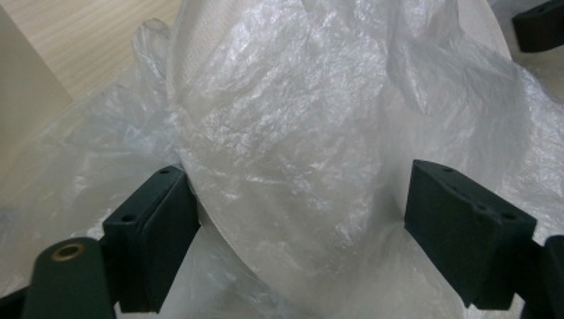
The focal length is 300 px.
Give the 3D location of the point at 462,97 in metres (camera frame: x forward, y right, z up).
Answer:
(0.177, 0.107, 0.037)

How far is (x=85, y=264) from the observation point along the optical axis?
6.0 centimetres

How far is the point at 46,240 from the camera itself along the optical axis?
0.139 meters

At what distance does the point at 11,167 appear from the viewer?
0.165 metres

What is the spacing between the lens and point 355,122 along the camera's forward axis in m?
0.161

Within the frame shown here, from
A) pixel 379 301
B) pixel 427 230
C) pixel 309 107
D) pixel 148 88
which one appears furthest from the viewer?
pixel 148 88

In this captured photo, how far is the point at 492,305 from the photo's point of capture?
0.234 ft

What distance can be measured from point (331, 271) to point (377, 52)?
12.4 cm

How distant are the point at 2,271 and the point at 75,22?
18.6cm

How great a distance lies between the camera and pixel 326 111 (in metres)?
0.159

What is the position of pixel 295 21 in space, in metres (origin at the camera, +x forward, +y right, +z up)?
(0.164, 0.008, 0.075)

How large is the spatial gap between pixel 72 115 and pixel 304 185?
150 mm

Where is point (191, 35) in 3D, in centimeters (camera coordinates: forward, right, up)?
(13.4, -4.0, 5.6)

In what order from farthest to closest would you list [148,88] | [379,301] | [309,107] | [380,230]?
[148,88]
[309,107]
[380,230]
[379,301]

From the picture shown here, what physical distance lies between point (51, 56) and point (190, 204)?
0.189m

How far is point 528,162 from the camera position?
17.0 centimetres

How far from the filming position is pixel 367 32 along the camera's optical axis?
0.171 m

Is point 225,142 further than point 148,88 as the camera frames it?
No

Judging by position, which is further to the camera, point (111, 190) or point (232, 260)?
point (111, 190)

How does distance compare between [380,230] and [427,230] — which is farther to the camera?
[380,230]

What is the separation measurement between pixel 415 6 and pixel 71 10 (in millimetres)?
251

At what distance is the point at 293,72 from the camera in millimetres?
160

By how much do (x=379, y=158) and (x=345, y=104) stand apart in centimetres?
3.4
